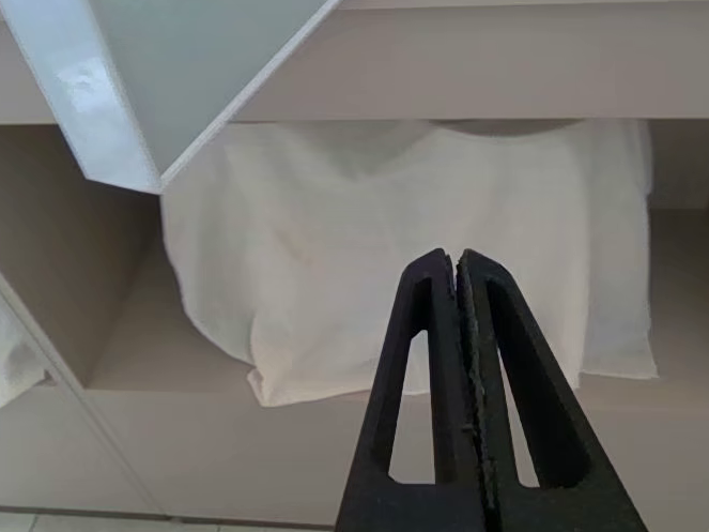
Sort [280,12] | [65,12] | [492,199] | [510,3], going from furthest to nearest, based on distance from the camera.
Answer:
[492,199]
[510,3]
[280,12]
[65,12]

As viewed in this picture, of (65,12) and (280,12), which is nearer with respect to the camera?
(65,12)

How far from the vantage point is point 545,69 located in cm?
48.0

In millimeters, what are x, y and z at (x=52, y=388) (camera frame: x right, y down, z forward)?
(-372, 152, 885)

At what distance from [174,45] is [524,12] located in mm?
254

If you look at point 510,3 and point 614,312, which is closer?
point 510,3

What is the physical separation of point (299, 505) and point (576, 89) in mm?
781

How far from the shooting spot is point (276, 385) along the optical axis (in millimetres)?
817

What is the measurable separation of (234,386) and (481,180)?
39.4cm

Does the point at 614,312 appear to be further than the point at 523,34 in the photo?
Yes

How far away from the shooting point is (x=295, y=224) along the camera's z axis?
748mm

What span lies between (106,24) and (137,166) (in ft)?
0.180

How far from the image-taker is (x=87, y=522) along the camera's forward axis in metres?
1.178

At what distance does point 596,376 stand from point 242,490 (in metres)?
0.545

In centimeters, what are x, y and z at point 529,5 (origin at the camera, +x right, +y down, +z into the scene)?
(11.2, -16.4, 44.9)

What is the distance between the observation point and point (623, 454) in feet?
2.763

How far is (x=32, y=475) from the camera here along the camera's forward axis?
107.5 centimetres

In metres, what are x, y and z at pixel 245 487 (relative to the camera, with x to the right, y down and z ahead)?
(-0.159, 0.327, 1.026)

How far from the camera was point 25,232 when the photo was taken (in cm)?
77.1

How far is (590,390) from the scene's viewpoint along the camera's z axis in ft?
2.607

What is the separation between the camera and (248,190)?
2.395 feet

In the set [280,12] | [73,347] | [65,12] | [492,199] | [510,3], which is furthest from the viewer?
[73,347]

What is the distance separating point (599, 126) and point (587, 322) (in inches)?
8.99
